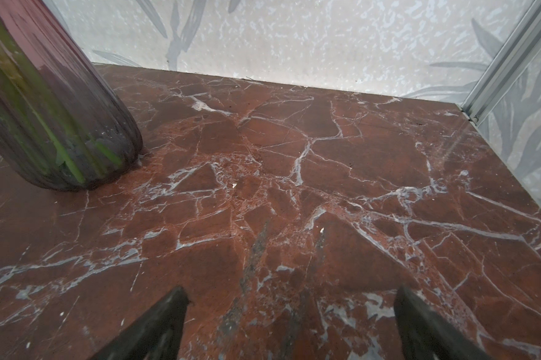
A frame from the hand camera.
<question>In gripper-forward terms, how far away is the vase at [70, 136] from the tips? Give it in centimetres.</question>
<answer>approximately 11.2 cm</answer>
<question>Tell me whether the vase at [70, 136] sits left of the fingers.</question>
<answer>yes</answer>
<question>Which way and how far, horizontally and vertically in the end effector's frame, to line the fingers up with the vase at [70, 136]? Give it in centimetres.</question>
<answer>19.1 cm to the left, then 3.7 cm up</answer>
